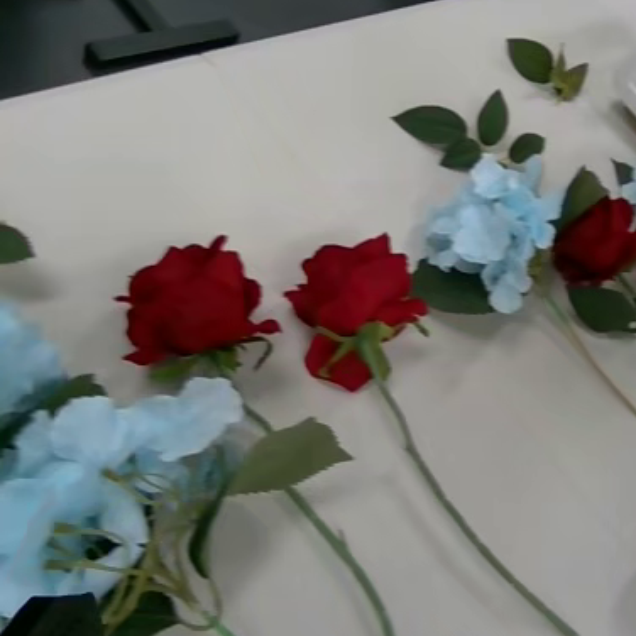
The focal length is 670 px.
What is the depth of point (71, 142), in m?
0.462
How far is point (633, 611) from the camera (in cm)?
46.3
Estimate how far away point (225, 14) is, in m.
1.746
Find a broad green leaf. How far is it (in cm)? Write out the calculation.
Location: (435, 126)
Edges: (406, 110), (460, 137)
Span in the image = √((460 - 406)² + (137 - 110)²) = 60 px
Actual span ≈ 5.8 cm
Distance = focal length · actual span / span in the image = 670 · 5.8 / 60 = 64.8 cm
